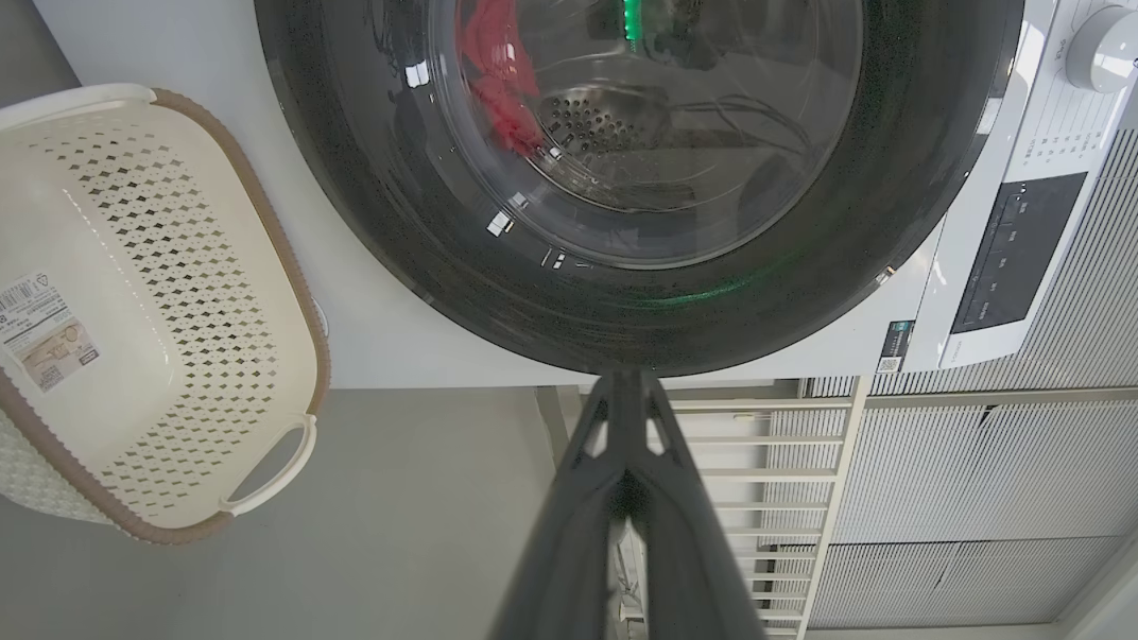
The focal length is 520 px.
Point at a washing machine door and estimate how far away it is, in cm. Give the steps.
Position in the image: (334, 138)
Edge pixels: (303, 151), (977, 151)
Span in pixels = 977 - 303 = 674 px
True span ~ 47.3 cm
Distance = focal length * true span / span in pixels = 520 * 47.3 / 674 = 36.5 cm
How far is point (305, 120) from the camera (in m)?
0.35
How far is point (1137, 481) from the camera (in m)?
2.17
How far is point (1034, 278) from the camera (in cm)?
47.4
